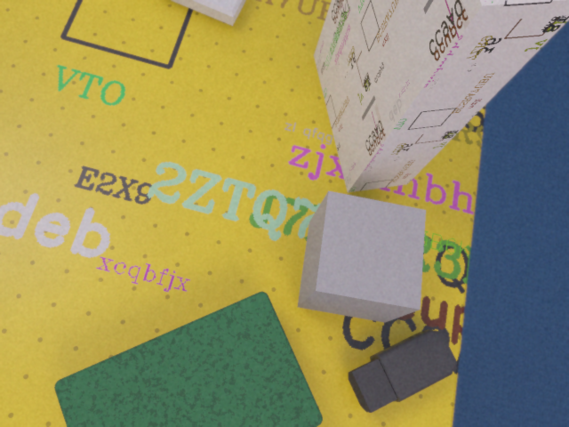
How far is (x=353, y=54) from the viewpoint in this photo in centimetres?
26.2

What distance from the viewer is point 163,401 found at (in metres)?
0.23

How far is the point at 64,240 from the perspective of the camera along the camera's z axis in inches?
10.62

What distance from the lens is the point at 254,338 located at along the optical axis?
0.24 m

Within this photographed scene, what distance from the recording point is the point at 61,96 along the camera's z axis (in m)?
0.30

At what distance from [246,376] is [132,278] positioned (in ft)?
0.27

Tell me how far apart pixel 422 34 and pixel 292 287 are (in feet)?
0.48

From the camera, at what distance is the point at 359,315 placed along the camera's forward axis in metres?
0.27

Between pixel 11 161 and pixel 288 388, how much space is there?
0.625ft

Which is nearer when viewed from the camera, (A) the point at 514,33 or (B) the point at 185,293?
(A) the point at 514,33

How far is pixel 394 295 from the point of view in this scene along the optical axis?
23.5cm

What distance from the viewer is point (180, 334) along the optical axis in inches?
9.34

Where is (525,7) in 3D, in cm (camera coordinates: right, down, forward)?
(7.5, -6.4, 16.0)

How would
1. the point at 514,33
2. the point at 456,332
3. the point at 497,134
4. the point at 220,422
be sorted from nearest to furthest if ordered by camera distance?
the point at 514,33
the point at 220,422
the point at 456,332
the point at 497,134

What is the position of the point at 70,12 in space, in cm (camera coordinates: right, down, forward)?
(-13.1, -12.3, 31.4)

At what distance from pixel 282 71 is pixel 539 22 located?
0.582 ft

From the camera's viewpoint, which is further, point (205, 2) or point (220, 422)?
point (205, 2)
